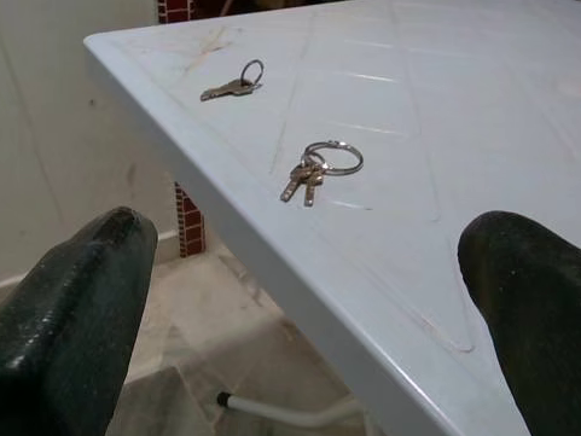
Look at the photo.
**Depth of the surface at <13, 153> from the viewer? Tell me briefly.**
It's about 0.930 m away.

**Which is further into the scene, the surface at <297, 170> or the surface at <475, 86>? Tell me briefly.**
The surface at <475, 86> is further.

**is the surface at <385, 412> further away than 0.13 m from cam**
yes

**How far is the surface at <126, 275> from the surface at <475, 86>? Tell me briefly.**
Approximately 0.451 m.

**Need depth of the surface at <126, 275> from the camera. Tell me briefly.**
I'd say 0.083 m.

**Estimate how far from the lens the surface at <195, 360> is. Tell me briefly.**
Close to 1.016 m.

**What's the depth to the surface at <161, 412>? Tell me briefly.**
0.929 m from the camera.

